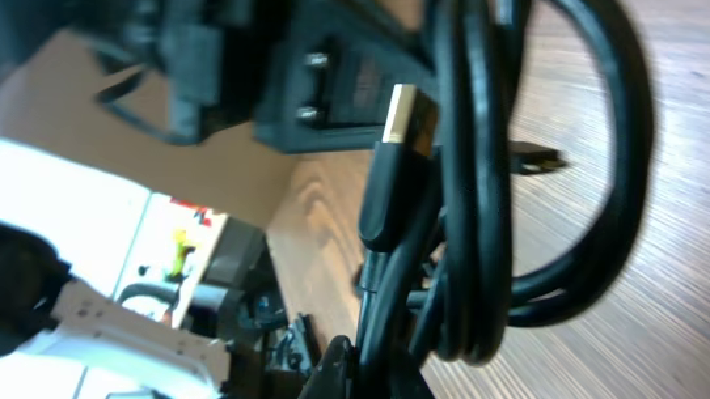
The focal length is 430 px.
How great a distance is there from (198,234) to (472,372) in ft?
6.887

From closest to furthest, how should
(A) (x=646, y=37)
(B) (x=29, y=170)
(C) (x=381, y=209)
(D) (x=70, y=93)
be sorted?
(C) (x=381, y=209) < (A) (x=646, y=37) < (D) (x=70, y=93) < (B) (x=29, y=170)

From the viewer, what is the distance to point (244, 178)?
3.215 ft

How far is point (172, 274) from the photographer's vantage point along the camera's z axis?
231.9cm

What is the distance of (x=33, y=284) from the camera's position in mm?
364

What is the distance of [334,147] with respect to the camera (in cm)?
16.5

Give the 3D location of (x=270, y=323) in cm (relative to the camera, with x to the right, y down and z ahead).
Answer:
(-45.9, 68.0, 233.3)

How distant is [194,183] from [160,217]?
154.2 centimetres

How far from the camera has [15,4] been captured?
0.624 ft

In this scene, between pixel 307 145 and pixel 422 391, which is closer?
pixel 422 391

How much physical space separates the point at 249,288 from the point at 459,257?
8.600 feet

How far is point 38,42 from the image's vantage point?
20.3 centimetres

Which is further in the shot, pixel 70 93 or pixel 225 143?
pixel 225 143

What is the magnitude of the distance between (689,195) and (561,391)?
159 millimetres

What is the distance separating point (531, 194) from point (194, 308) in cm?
253.7

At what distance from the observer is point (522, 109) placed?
415 millimetres

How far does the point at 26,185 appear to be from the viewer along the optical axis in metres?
2.196

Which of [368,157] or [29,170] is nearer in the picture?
[368,157]

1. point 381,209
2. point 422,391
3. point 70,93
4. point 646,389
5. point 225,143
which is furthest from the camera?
point 225,143

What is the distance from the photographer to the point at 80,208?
231.2cm

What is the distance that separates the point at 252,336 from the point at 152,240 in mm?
805

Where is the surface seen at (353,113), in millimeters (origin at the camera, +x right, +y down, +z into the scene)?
(-1, -33, 160)

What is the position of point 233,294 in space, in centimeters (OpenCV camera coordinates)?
(-73.6, 58.3, 261.3)
